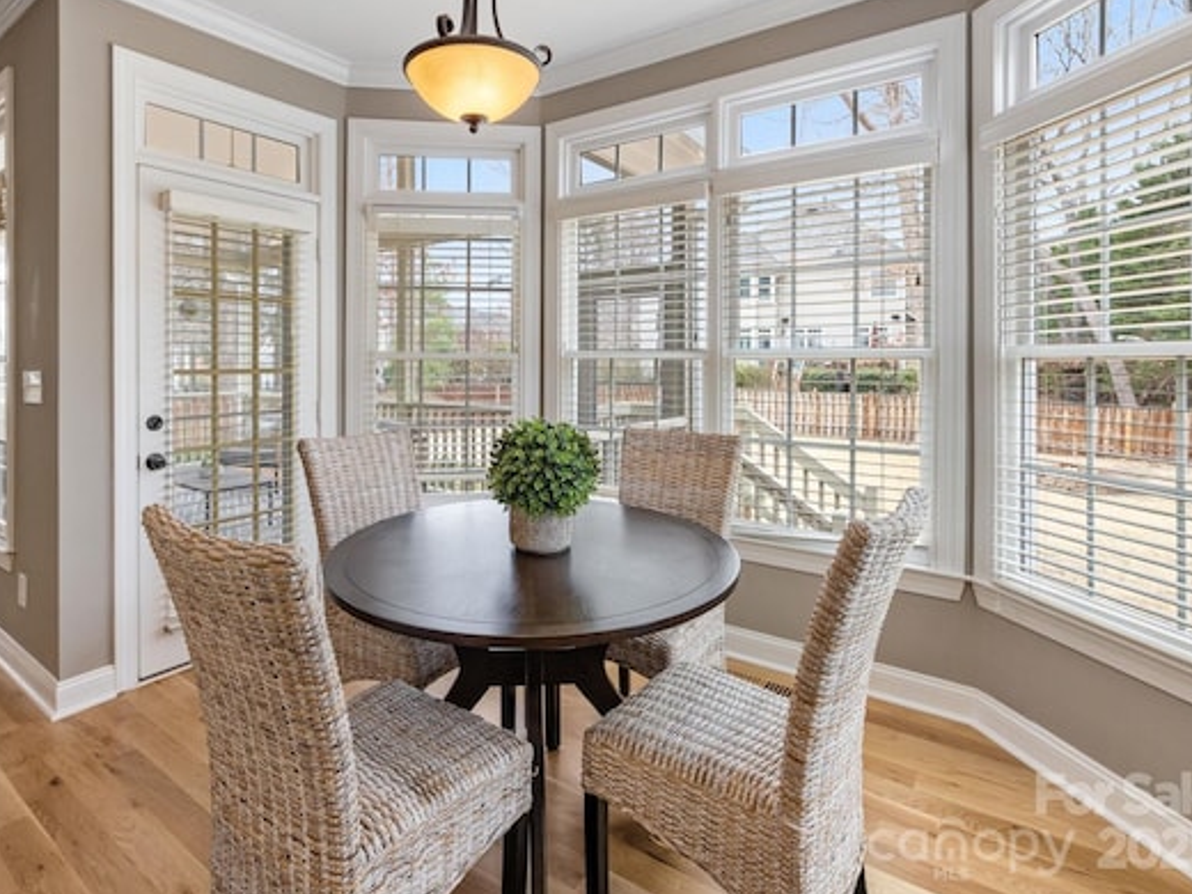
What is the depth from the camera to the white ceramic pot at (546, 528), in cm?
178.7
